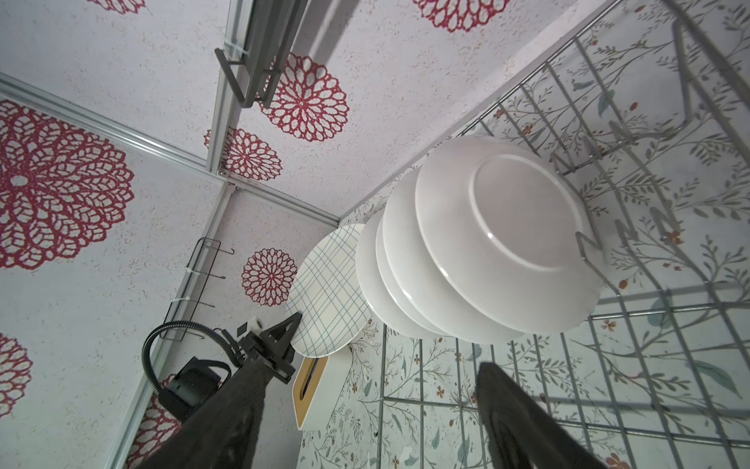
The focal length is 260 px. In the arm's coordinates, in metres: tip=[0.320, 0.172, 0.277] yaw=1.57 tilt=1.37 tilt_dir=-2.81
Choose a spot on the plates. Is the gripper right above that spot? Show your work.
Plates: at (499, 227)
Where the gripper would land: (657, 424)
Offset right in the picture ≈ 0.008 m, ignoring height (the point only appears left of the landing spot because of the viewpoint)
Offset up in the picture ≈ 0.119 m
Picture right, in the arm's axes = (cos(yaw), sin(yaw)) = (cos(1.57), sin(1.57)) = (0.001, 1.000)
Picture up, in the arm's axes = (-sin(yaw), cos(yaw)) = (-1.000, 0.001)
Move = offset right × picture right + offset up × picture up = 0.008 × (0.001, 1.000) + 0.119 × (-1.000, 0.001) = (-0.119, 0.008) m
Target = tip + move = (0.320, 0.172) + (-0.119, 0.008) = (0.201, 0.180) m
Length of the move = √((-0.119)² + 0.008²) = 0.119 m
Lined up (within 0.02 m)? 0.119 ≥ 0.02, so no
